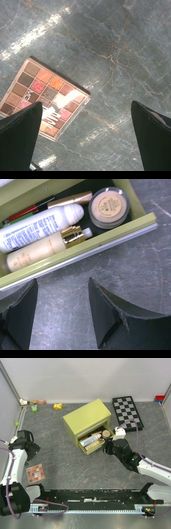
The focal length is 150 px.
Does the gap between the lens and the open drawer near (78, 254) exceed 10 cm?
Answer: Yes.
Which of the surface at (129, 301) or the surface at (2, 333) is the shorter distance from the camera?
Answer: surface at (2, 333)
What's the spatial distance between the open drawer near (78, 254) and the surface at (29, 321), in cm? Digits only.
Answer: 12.3
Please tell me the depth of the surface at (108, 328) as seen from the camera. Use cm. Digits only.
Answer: 8.6
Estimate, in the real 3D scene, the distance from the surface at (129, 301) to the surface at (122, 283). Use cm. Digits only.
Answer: 3.0
